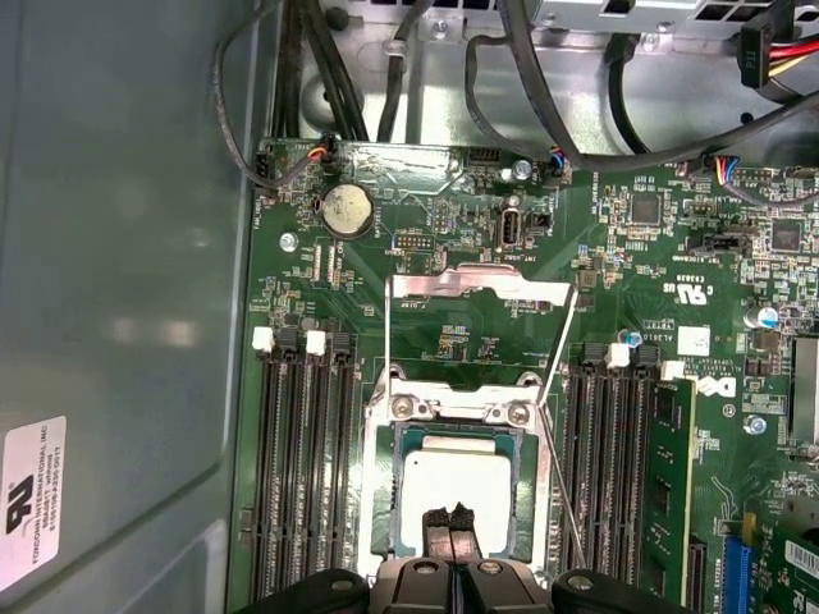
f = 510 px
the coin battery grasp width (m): 0.02
